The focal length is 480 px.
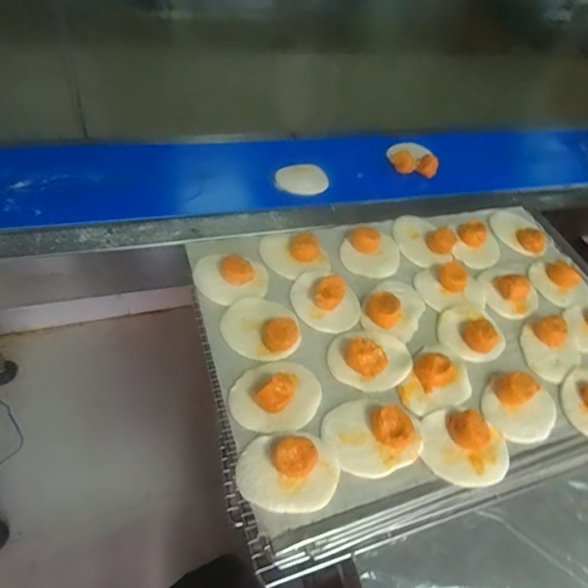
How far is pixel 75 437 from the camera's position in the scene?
52.47 inches

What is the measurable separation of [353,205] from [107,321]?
42.41 inches

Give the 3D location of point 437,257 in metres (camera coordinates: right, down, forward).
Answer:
(0.221, -0.057, 0.726)

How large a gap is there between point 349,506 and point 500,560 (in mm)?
221

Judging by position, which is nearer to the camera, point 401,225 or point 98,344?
point 401,225

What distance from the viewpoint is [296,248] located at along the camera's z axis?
0.67 m

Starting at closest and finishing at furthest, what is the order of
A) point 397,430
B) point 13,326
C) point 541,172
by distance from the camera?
point 397,430 → point 541,172 → point 13,326

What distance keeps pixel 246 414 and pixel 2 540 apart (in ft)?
3.33

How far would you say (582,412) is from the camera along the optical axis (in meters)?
0.58

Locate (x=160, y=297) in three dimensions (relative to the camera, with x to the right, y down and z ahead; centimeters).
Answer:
(-44.6, 1.0, 163.5)

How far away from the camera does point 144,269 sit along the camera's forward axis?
755mm

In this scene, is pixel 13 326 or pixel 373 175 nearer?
pixel 373 175

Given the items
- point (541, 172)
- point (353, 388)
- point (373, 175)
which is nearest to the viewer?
point (353, 388)

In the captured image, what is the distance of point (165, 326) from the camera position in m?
1.57

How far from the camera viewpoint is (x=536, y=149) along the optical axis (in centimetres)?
108.2

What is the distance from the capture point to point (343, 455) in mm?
513

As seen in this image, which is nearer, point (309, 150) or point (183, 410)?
point (309, 150)

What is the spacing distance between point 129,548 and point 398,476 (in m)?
0.95

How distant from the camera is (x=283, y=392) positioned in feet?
1.71

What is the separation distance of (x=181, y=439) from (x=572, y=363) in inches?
39.71

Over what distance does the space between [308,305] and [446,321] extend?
0.19 metres

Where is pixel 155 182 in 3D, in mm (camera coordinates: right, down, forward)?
(-265, -214, 927)

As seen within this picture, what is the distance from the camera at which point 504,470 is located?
1.727 ft
